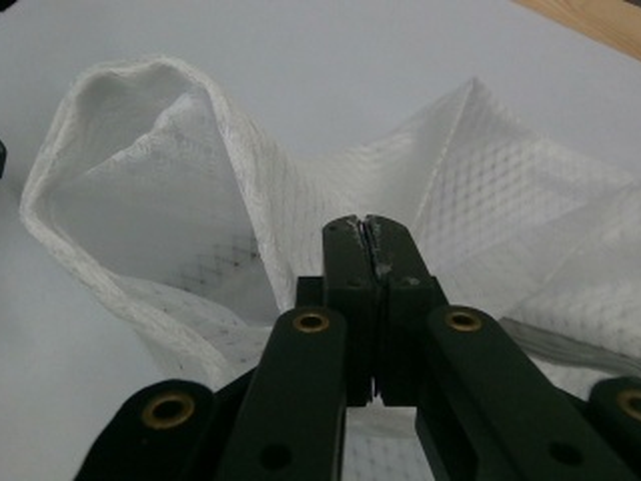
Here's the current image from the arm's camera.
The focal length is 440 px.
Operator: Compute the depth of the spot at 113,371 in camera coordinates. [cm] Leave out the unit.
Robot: 21.1
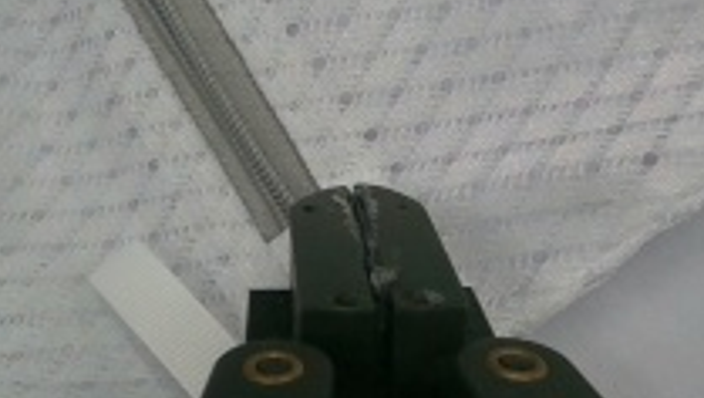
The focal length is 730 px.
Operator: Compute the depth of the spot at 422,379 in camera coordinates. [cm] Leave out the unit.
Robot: 7.3
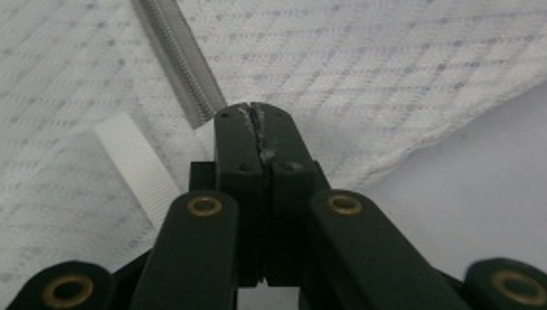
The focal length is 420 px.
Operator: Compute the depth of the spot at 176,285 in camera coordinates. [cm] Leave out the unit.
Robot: 5.3
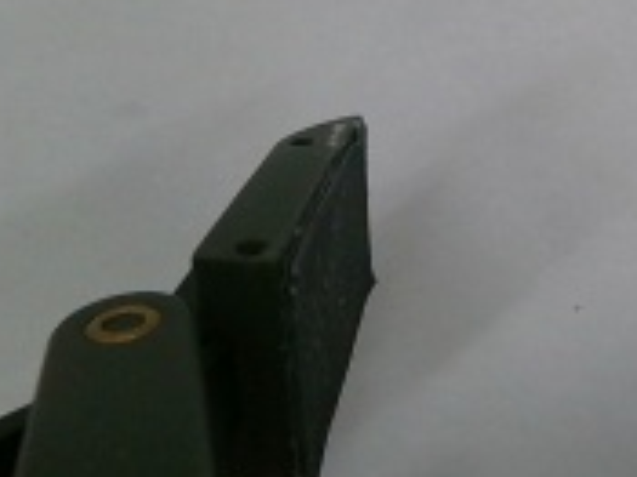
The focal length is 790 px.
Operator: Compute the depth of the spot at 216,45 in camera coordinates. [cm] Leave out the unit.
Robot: 14.3
